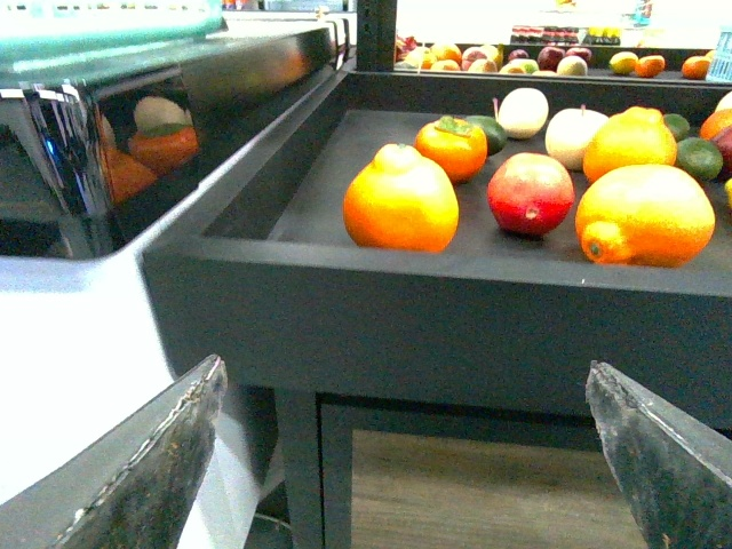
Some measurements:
Do you know how wide the red apple at (532, 188) is?
Answer: 7.2 centimetres, roughly.
